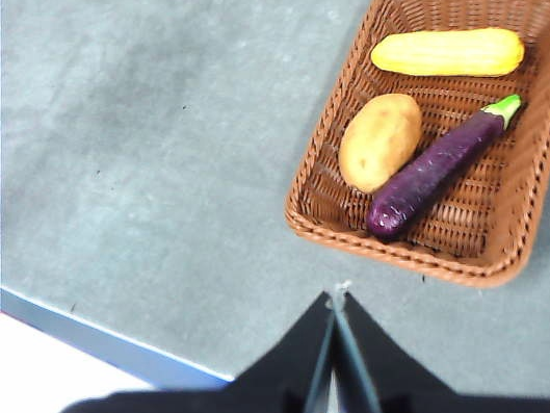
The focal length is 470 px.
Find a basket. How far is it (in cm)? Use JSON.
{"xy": [541, 150], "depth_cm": 35.1}
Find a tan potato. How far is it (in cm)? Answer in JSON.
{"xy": [382, 139], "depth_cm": 38.3}
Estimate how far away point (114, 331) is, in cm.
44.8
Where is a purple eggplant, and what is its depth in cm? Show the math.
Location: (437, 166)
Edge pixels: (369, 232), (516, 95)
Size in the image = √((516 - 369)² + (232 - 95)²) = 201 px
Real size ≈ 17.2 cm
Depth = focal length · real size / size in the image = 470 · 17.2 / 201 = 40.2 cm
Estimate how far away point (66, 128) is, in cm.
57.5
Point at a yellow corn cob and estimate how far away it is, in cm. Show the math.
Location: (447, 53)
Edge pixels: (371, 52), (524, 52)
Size in the image = 524 - 371 = 153 px
Real size ≈ 13.5 cm
Depth = focal length · real size / size in the image = 470 · 13.5 / 153 = 41.5 cm
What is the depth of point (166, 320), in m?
0.44
